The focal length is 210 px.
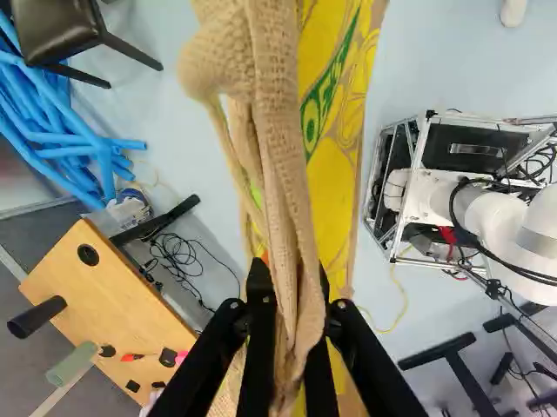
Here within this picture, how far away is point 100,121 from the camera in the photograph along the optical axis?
1327mm

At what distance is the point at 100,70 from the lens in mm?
1227

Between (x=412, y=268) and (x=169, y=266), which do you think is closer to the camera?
(x=412, y=268)

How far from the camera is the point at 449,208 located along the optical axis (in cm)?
60.9

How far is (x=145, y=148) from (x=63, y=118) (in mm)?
477

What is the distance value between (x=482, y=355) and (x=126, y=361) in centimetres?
231.6

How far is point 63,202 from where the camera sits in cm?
129.6

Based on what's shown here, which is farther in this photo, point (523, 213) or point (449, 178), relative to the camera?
point (449, 178)

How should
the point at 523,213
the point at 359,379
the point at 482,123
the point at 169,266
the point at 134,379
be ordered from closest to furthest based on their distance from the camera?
1. the point at 359,379
2. the point at 523,213
3. the point at 482,123
4. the point at 134,379
5. the point at 169,266

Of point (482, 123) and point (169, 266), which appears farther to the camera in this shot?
point (169, 266)

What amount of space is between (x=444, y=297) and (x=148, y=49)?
243.4cm

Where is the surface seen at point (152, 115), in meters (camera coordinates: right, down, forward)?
(-0.838, -0.620, 1.282)

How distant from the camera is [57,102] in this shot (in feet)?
3.62

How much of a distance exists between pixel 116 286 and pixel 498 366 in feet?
8.32

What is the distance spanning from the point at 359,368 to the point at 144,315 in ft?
3.41

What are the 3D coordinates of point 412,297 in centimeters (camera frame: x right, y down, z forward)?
(88.1, 57.8, 146.5)

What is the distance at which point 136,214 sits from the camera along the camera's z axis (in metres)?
1.34

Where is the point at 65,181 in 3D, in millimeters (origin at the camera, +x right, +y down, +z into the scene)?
(-1376, -214, 1258)

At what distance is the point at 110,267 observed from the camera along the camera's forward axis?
80.4 centimetres

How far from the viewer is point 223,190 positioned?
1.38 m

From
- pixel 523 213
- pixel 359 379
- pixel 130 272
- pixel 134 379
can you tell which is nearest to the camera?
pixel 359 379

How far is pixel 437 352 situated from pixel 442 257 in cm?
117.5

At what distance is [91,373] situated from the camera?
0.98 m
